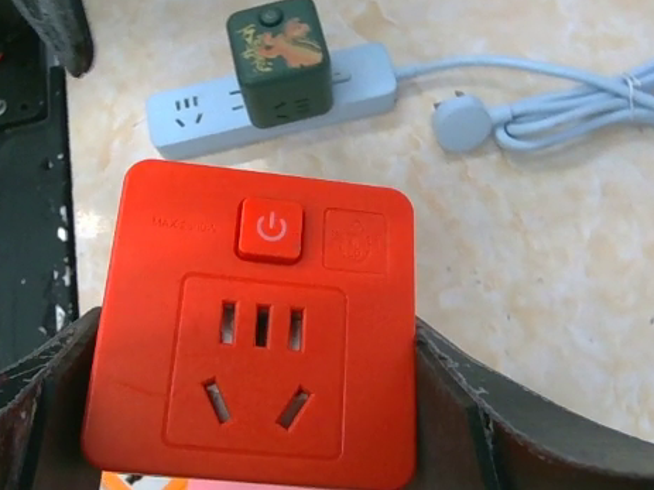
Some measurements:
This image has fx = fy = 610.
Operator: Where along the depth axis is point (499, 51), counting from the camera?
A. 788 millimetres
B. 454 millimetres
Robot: B
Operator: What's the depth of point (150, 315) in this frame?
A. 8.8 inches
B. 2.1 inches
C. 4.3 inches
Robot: C
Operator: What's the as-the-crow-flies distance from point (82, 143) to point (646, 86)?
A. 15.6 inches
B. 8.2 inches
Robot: A
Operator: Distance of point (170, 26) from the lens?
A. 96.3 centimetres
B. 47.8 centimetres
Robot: B
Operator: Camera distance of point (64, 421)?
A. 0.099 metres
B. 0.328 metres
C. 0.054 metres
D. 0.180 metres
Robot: A
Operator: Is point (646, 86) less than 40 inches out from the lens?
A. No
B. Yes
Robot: B
